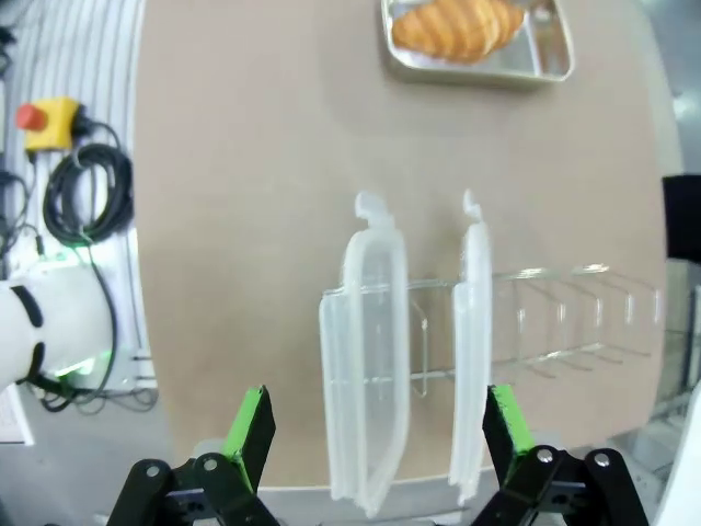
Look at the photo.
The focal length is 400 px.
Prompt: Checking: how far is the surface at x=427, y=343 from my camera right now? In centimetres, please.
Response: Roughly 37.3 centimetres.

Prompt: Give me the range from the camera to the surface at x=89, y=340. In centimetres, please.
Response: It's roughly 43.9 centimetres from the lens.

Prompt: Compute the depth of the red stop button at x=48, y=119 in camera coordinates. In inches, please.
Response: I'd estimate 16.2 inches.

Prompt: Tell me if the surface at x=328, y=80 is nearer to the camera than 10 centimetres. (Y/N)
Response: N

